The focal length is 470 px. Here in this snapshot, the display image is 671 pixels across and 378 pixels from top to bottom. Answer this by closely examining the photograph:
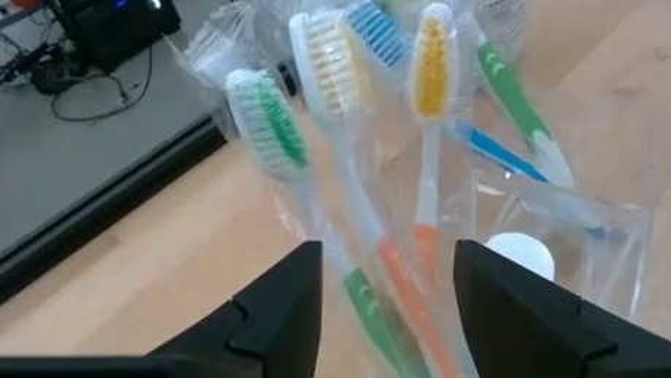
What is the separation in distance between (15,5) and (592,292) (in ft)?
8.884

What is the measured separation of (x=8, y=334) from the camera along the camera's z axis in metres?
0.283

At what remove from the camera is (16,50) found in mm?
2327

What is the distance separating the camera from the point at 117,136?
1.844m

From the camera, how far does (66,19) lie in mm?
2020

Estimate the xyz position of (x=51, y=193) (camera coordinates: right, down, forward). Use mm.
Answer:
(-1015, 15, 1696)

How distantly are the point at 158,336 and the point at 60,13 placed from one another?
2208mm

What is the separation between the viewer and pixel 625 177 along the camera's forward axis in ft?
0.890

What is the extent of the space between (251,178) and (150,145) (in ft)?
5.178

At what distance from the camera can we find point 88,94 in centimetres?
209.1

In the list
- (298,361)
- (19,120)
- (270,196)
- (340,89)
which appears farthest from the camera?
(19,120)

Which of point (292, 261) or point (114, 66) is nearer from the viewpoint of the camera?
point (292, 261)

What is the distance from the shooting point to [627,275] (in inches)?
9.17

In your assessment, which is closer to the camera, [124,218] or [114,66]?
[124,218]

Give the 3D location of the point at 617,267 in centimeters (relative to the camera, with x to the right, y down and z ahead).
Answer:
(14.3, 4.0, 23.7)

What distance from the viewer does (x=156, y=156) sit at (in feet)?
1.111

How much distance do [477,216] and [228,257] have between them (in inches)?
5.87

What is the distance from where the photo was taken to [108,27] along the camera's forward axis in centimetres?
212.3

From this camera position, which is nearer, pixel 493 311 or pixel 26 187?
pixel 493 311

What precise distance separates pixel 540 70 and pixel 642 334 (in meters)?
0.322

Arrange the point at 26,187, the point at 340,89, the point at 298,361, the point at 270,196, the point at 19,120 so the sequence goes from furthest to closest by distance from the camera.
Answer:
the point at 19,120, the point at 26,187, the point at 270,196, the point at 340,89, the point at 298,361

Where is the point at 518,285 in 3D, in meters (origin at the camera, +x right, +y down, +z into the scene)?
(0.031, 0.016, 0.081)

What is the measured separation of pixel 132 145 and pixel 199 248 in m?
1.656
